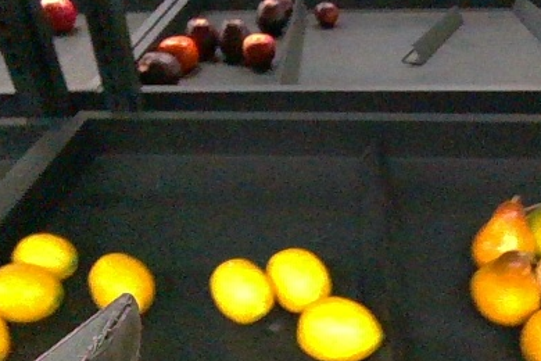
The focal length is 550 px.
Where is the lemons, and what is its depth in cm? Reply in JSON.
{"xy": [337, 331], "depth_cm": 55.9}
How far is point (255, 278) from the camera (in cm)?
63.1
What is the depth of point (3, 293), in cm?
61.7
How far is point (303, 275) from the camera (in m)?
0.629
